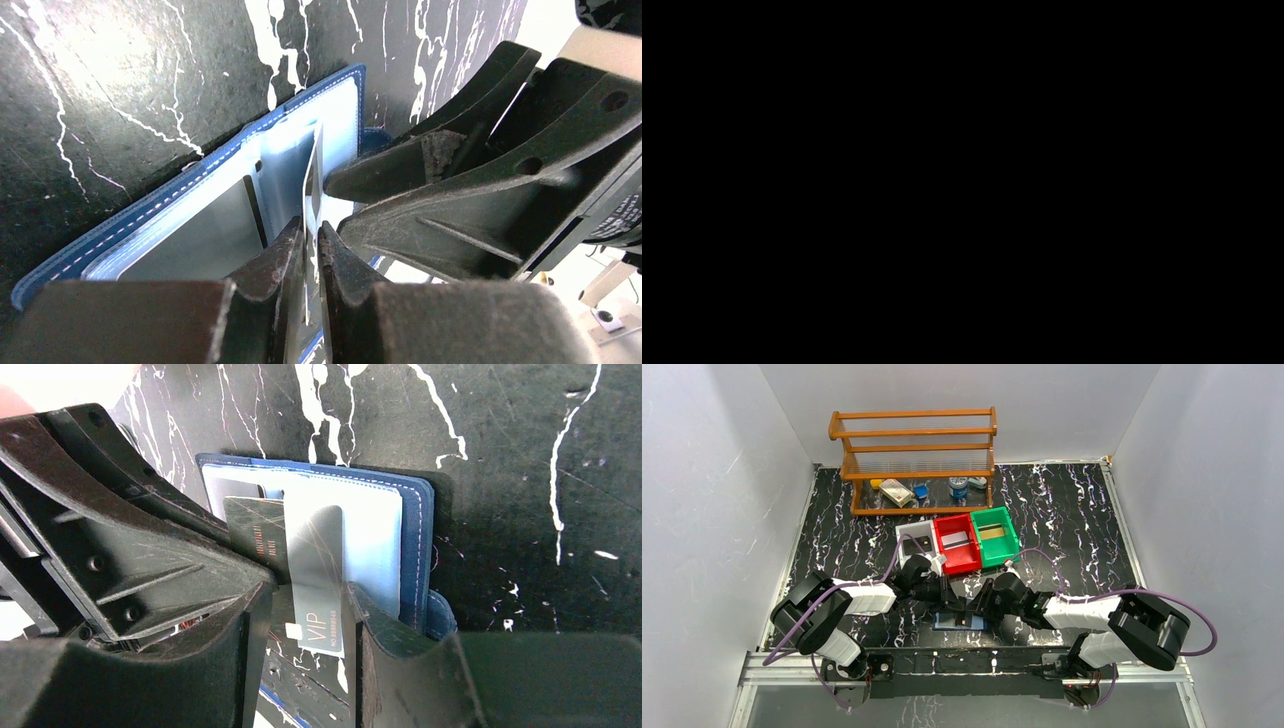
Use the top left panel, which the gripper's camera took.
Operator: Suppose you drive the end effector forward by 6 cm. Would you still come up short of the credit card at pixel <318, 181>?
Robot: No
